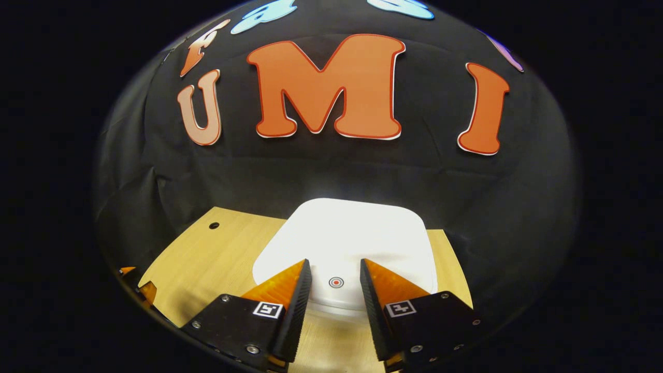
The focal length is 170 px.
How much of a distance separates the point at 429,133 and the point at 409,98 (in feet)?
0.329

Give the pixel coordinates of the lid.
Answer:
[347, 233]

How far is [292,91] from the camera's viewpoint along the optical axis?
11.22 inches

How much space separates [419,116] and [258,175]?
0.482m

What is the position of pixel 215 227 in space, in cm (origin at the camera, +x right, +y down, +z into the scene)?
(-50.9, 17.8, 57.1)

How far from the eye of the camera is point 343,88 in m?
0.267

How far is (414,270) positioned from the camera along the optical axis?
0.485ft

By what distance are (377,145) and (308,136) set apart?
0.525 feet

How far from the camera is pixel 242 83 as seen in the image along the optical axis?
278mm

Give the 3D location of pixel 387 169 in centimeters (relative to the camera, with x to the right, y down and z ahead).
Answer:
(13.4, -6.0, 38.8)

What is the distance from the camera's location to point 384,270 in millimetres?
115

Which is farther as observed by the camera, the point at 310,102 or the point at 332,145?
the point at 332,145

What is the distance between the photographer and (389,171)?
39.1cm

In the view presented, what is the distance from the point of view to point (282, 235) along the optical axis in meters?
0.204

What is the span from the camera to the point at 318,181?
1.490 ft

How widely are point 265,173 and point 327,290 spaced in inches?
16.97

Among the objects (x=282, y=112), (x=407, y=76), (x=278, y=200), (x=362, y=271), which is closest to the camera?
(x=362, y=271)

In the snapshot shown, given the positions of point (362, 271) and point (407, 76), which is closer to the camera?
point (362, 271)
